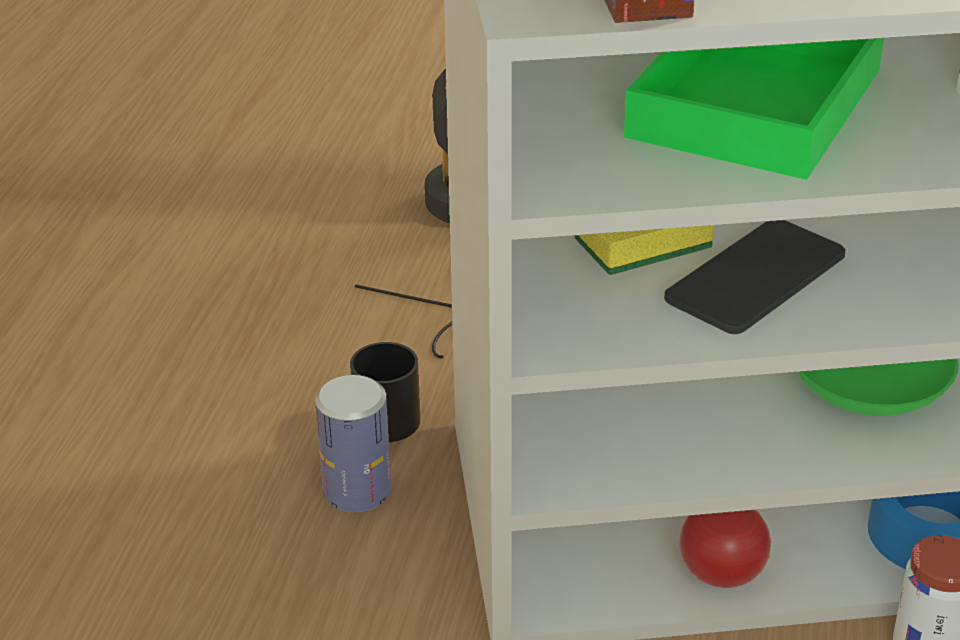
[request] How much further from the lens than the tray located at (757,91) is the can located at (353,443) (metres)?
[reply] 0.20 m
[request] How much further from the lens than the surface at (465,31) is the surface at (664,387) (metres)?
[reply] 0.24 m
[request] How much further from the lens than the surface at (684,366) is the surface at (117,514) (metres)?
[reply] 0.31 m
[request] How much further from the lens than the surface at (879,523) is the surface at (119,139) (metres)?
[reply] 0.68 m
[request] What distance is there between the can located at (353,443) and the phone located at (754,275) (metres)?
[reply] 0.41 m
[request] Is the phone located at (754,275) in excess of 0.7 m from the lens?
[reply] yes
